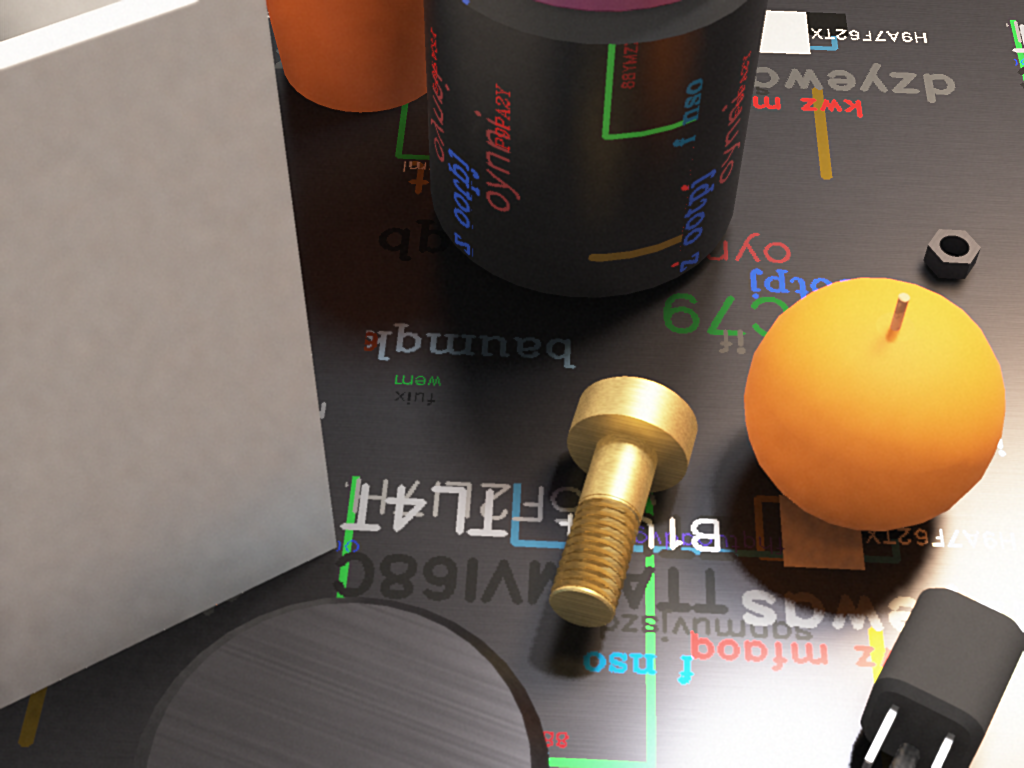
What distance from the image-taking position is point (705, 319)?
0.450 metres

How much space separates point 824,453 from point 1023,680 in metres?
0.072

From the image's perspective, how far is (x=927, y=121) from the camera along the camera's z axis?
19.76 inches

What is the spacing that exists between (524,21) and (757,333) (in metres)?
0.116

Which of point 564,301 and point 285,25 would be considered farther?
point 285,25

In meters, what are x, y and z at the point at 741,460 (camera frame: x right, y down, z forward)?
(0.059, 0.020, 0.420)

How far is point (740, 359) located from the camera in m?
0.441

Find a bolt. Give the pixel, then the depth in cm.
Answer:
(621,467), 38.9 cm

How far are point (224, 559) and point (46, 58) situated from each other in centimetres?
15.3

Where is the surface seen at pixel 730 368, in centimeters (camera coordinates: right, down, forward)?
(5.9, -0.4, 43.9)

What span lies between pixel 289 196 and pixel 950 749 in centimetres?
18.3

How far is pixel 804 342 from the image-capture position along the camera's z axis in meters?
0.378

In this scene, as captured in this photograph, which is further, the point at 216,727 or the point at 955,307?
the point at 955,307

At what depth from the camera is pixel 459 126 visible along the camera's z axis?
421 millimetres

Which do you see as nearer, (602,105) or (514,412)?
(602,105)

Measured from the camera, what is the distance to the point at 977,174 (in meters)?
0.487

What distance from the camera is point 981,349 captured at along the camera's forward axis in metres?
0.379

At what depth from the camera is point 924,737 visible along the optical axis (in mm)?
354
